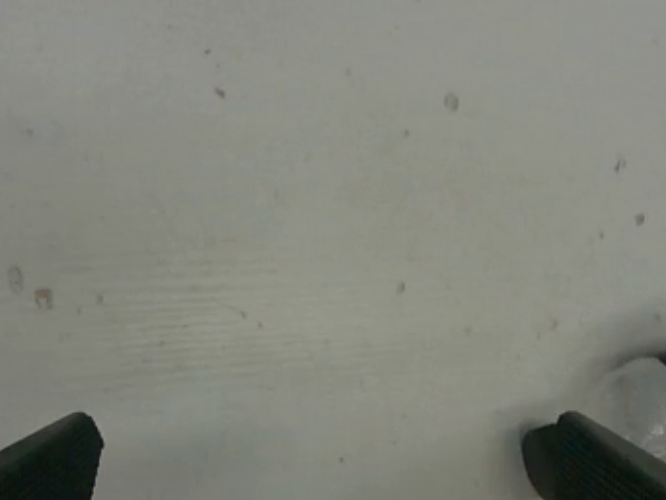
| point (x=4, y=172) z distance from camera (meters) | 0.260 |
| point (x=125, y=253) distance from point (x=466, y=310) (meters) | 0.137 |
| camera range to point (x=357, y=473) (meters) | 0.286 |
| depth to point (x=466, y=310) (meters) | 0.313 |
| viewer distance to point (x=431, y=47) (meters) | 0.325 |
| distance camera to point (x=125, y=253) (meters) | 0.269 |
